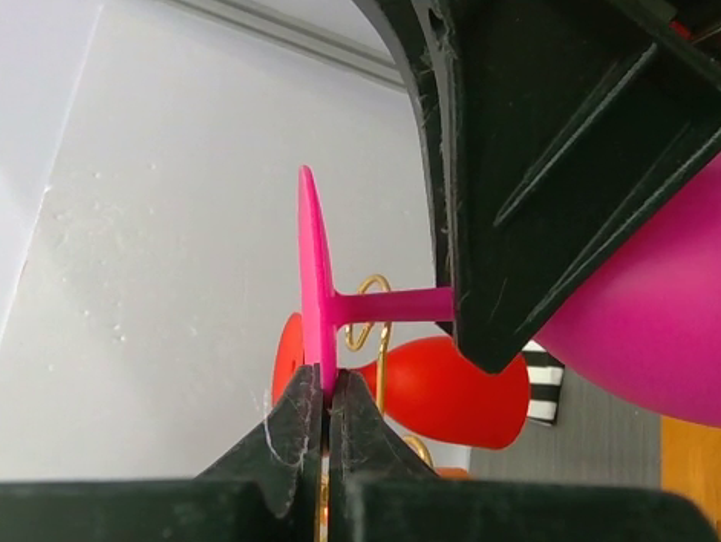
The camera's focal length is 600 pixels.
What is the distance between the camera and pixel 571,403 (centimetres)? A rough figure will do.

63 centimetres or so.

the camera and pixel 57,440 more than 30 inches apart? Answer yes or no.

No

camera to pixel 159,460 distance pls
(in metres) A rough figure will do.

Estimated at 0.66 metres.

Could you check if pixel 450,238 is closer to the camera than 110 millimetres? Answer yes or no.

No

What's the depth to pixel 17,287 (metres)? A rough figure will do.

Maybe 0.64 metres.

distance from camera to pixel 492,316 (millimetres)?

Depth: 150 millimetres.

